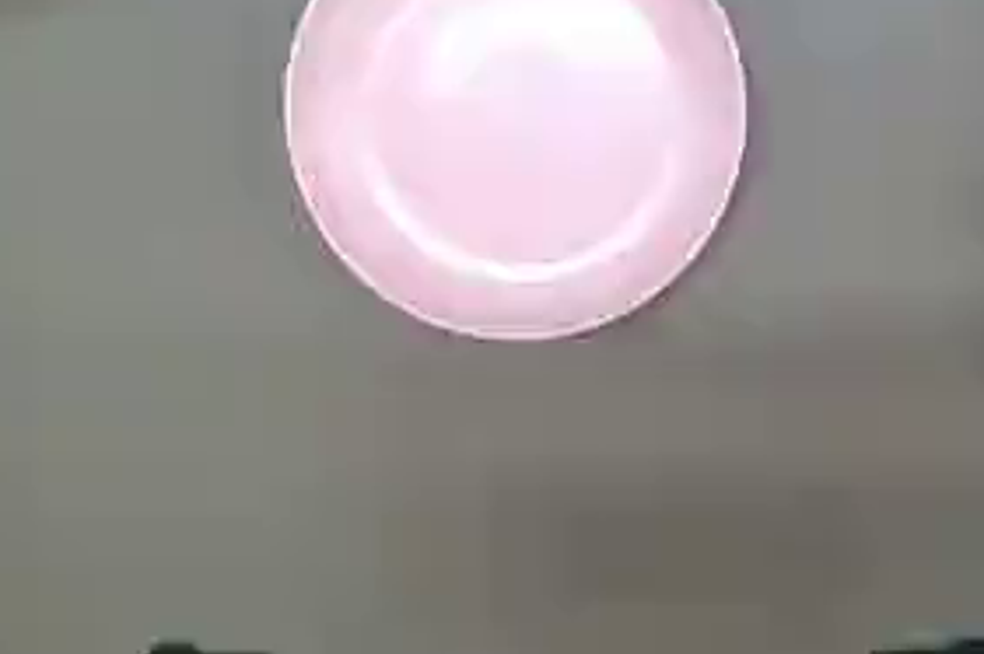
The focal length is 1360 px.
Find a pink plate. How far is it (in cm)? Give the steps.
Location: (520, 89)
Edges: (285, 108), (744, 108)
Apparent span = 744 - 285 = 459 px
True span: about 19.8 cm
Depth = focal length * true span / apparent span = 1360 * 19.8 / 459 = 58.7 cm
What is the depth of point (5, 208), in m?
0.614
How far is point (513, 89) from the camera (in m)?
0.600
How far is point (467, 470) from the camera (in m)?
0.625
